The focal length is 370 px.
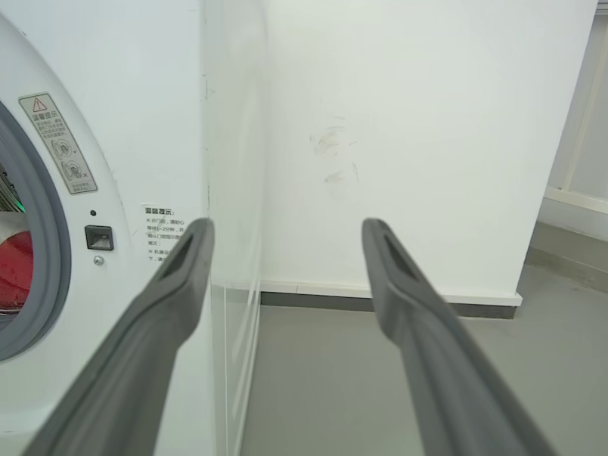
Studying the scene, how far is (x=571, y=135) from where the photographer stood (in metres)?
1.352

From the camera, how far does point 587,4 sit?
30.38 inches

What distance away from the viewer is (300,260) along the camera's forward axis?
39.71 inches

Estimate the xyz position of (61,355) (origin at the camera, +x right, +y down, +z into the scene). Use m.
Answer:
(-0.246, 0.130, 0.367)

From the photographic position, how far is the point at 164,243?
29.1 cm

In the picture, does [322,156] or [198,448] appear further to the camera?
[322,156]

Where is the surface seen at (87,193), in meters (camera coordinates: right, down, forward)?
(-0.178, -0.028, 0.294)

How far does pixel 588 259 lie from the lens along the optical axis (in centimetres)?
138.3

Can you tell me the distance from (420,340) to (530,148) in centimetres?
98.7

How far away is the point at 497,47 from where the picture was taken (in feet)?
2.643

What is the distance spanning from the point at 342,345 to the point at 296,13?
77.0 cm

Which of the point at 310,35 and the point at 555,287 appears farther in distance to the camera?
the point at 555,287

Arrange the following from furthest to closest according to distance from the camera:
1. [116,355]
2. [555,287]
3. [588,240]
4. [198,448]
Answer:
[588,240] > [555,287] > [198,448] > [116,355]

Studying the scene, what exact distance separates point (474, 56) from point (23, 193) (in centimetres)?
87.1

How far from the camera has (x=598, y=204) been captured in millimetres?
1388

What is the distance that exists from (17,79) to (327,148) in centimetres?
69.4

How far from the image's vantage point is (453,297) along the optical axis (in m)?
1.049

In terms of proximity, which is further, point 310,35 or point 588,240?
point 588,240

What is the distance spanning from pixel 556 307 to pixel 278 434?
3.095 ft

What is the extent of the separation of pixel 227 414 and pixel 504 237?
834 millimetres

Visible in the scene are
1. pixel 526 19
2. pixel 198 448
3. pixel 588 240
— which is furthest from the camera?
pixel 588 240

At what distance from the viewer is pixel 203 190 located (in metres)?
0.275

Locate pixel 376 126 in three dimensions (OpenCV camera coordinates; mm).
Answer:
(168, -238, 871)
